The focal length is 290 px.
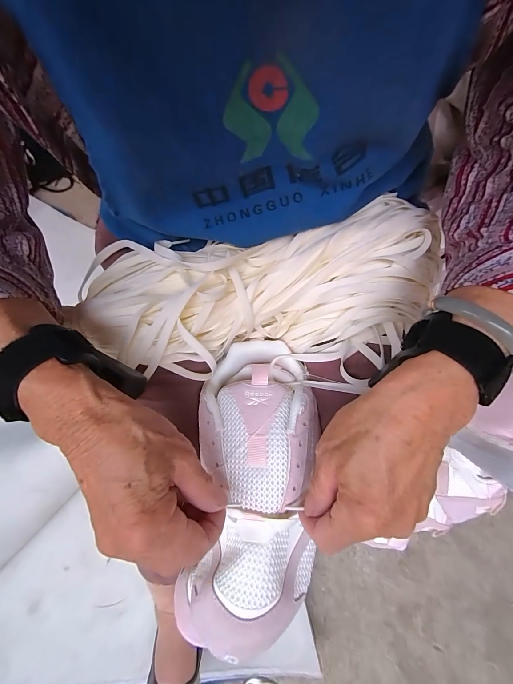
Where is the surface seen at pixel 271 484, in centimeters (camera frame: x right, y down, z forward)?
(1.2, 11.2, 22.5)

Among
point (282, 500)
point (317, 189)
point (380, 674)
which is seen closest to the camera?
point (282, 500)

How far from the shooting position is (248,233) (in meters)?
0.27

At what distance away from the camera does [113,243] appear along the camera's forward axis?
0.30m

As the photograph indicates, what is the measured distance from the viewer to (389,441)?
0.529 ft

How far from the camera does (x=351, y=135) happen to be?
0.21 metres

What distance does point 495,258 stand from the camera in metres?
0.17

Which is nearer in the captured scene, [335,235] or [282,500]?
[282,500]

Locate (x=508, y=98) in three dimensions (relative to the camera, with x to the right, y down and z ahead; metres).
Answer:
(0.167, -0.161, 0.189)

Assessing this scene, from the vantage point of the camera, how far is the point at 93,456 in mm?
157

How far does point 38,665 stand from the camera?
0.52 meters

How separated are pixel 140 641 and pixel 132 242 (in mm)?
703

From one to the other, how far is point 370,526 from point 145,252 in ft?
0.94

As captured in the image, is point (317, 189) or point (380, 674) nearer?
point (317, 189)

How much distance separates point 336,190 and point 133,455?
9.97 inches

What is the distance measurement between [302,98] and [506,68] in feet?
0.46

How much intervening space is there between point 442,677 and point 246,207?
0.84 metres

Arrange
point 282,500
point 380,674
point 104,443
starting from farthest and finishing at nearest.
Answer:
point 380,674
point 282,500
point 104,443

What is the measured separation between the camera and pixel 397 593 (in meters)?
0.55

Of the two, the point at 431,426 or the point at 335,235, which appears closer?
the point at 431,426

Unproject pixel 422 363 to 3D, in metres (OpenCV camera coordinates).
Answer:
(0.095, 0.012, 0.164)

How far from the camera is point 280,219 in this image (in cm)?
25.9

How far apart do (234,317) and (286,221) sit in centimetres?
10.0
